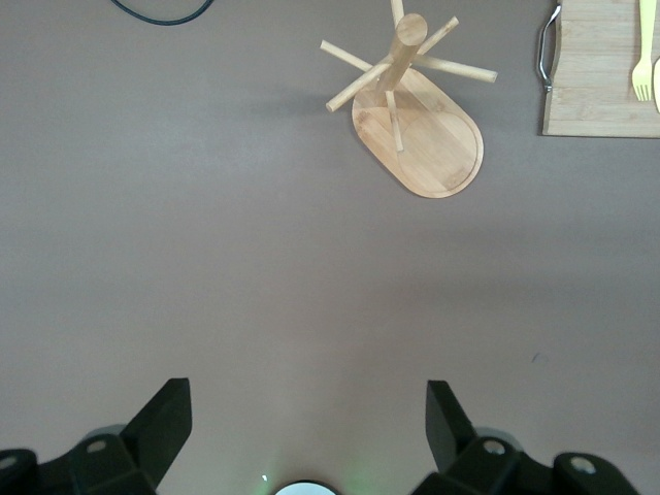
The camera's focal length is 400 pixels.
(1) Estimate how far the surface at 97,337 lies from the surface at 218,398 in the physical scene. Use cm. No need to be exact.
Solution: 23 cm
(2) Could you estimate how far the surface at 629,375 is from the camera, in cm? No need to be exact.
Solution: Somewhere near 66 cm.
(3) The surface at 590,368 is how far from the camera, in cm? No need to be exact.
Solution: 66 cm, roughly.
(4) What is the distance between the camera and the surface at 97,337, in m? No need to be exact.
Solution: I'd say 0.68 m.
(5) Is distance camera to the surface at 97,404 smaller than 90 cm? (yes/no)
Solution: yes
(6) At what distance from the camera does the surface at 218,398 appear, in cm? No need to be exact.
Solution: It's 69 cm away.
